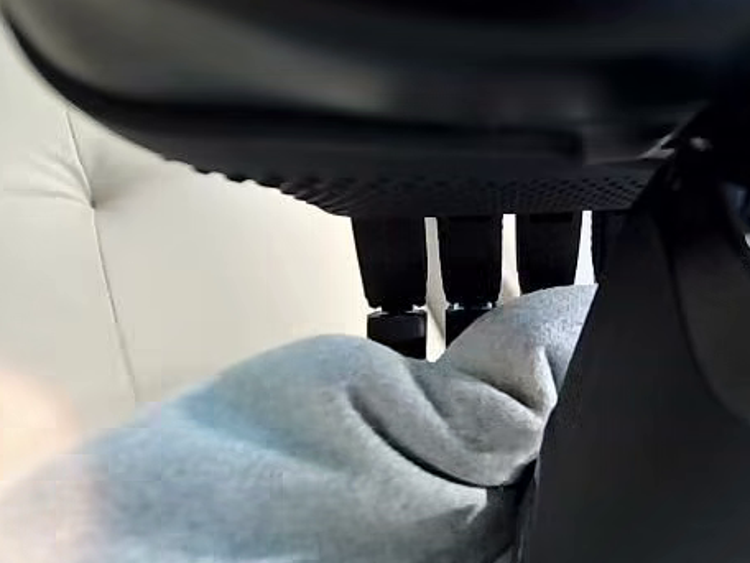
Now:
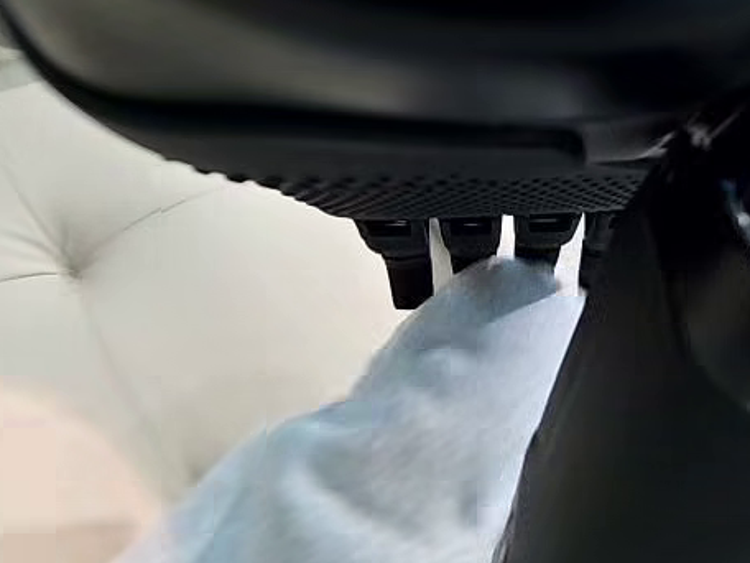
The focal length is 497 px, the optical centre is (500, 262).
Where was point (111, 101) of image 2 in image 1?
on the gripper
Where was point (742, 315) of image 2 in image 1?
on the gripper
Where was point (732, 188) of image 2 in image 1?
on the gripper
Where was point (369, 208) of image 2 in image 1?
on the gripper
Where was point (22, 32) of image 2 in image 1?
on the gripper
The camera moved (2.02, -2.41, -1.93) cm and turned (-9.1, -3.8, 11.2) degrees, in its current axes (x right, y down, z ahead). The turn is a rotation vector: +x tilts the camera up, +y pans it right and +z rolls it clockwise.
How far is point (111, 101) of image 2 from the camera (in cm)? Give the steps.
Same point in image 1: it moves with the camera, so can't triangulate
Estimated depth ≈ 6.3 cm
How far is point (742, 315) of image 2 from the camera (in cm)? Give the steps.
Same point in image 1: it moves with the camera, so can't triangulate
Estimated depth ≈ 6.1 cm
